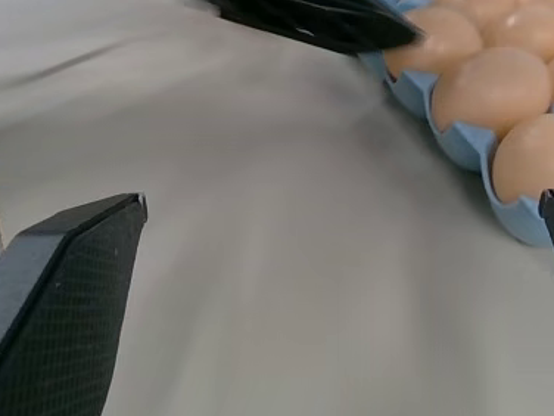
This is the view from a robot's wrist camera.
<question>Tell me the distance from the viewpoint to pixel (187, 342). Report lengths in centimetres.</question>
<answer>around 18.2 cm</answer>
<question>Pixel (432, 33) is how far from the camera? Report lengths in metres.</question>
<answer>around 0.252 m</answer>
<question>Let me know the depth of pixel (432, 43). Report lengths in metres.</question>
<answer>around 0.250 m</answer>
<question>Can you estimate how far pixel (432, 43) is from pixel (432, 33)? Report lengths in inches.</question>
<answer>around 0.2 in</answer>
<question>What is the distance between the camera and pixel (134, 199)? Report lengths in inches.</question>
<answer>around 4.2 in</answer>
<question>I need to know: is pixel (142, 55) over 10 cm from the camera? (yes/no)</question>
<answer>yes</answer>
